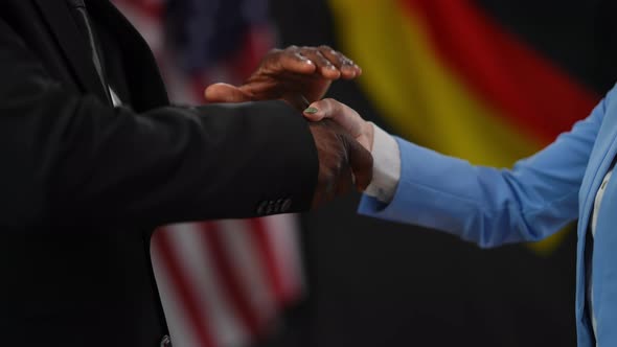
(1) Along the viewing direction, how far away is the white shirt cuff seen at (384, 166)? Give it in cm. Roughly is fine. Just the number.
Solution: 137
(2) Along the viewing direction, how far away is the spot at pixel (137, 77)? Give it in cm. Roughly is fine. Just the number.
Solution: 127
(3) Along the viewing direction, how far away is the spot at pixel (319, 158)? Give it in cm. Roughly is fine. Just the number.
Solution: 109
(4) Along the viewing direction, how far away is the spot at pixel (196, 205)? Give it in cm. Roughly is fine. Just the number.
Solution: 103
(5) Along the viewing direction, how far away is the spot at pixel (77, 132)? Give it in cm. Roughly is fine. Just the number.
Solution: 99
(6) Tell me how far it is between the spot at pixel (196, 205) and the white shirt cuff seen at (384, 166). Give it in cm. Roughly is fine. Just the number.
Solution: 39
